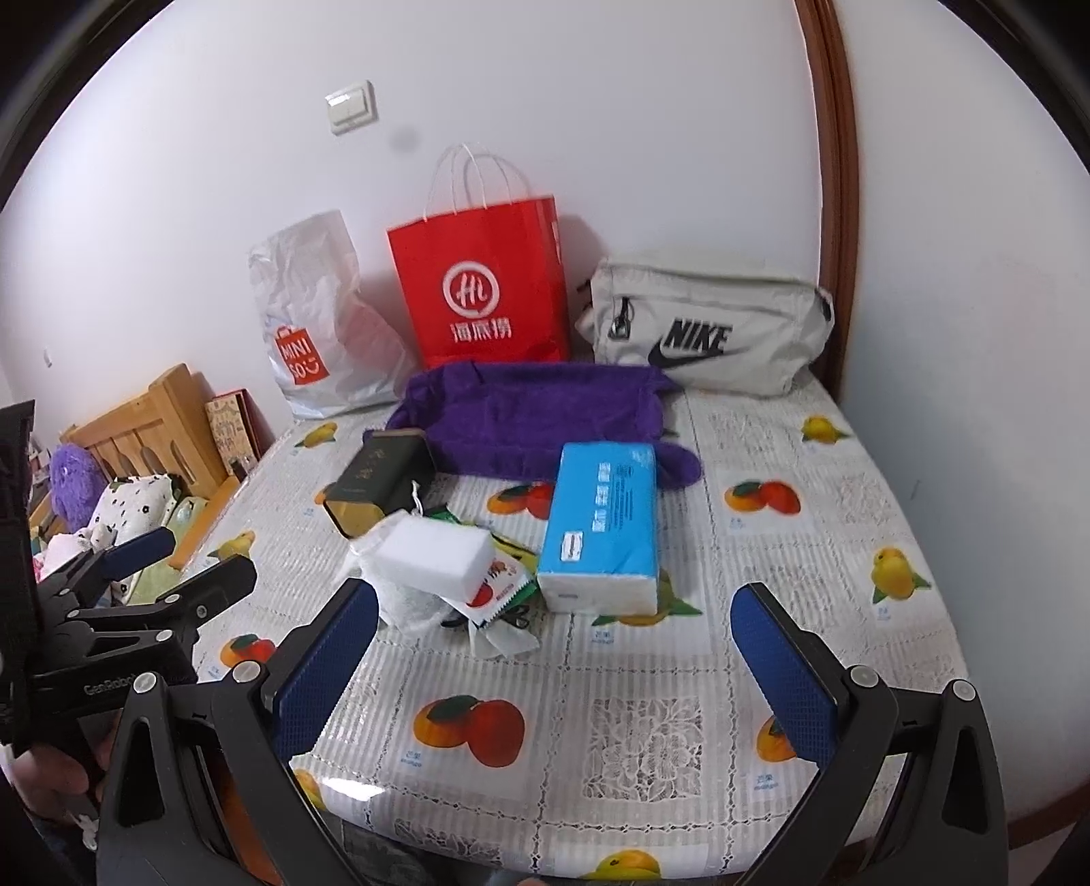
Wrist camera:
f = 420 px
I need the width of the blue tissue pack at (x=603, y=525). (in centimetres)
8.7 cm
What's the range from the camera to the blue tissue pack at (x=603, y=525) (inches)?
12.5 in
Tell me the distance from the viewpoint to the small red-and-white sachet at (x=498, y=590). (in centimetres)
29.9 cm
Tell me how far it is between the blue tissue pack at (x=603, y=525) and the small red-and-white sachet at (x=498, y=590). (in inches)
3.7 in
